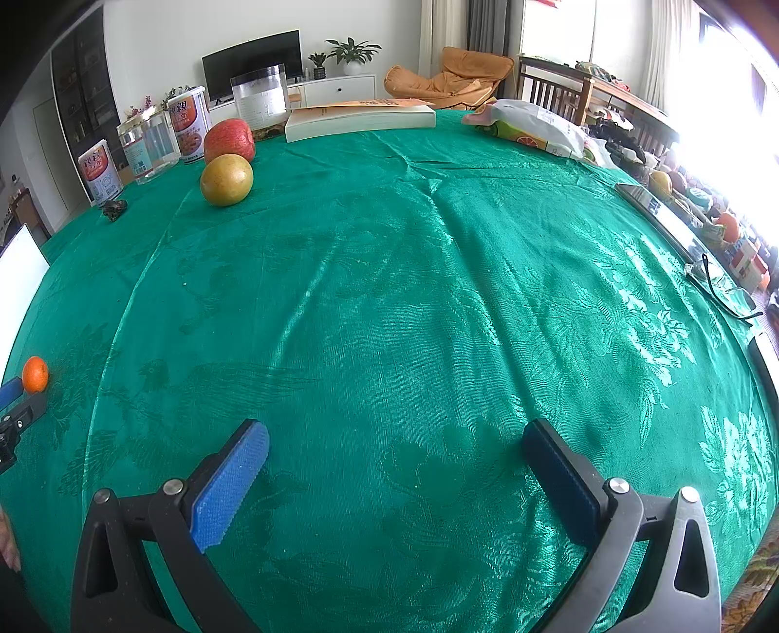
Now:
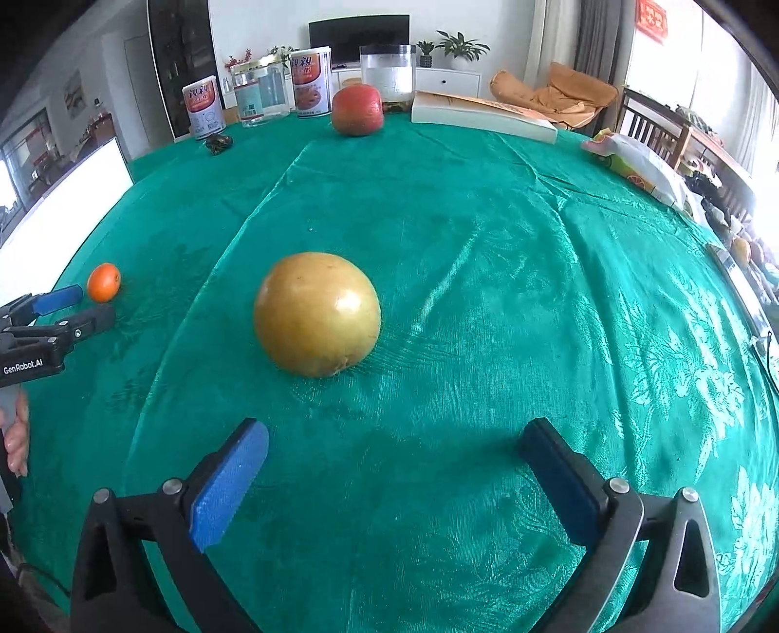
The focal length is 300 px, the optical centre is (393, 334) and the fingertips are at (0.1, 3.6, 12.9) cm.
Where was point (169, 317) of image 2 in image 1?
[86, 397]
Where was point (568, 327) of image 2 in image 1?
[440, 318]
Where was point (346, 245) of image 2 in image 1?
[213, 291]
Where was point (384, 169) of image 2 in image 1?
[251, 201]
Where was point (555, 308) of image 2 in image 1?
[424, 301]
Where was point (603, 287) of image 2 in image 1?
[482, 262]
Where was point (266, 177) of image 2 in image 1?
[151, 238]
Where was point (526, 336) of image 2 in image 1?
[389, 340]
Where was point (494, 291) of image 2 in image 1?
[353, 302]
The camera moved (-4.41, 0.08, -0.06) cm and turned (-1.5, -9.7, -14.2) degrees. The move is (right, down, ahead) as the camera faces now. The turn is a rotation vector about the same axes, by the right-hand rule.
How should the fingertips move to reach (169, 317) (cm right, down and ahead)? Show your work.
Same point in image 1: (86, 397)
Lens distortion: too large to triangulate
Depth ≈ 14.4 cm
Right of the camera ≈ -13.6 cm
Down from the camera ≈ -1.1 cm
Offset = (right, down, depth) - fingertips = (-13.6, -1.1, 14.4) - (0.1, 3.6, 12.9) = (-13.7, -4.7, 1.5) cm
Would the fingertips close on that exact spot? no
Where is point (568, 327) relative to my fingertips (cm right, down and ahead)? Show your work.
Same point in image 1: (440, 318)
Lens distortion: too large to triangulate
Depth ≈ 13.9 cm
Right of the camera ≈ 9.2 cm
Down from the camera ≈ -0.4 cm
Offset = (right, down, depth) - fingertips = (9.2, -0.4, 13.9) - (0.1, 3.6, 12.9) = (9.1, -4.0, 1.0) cm
Would the fingertips close on that exact spot? no
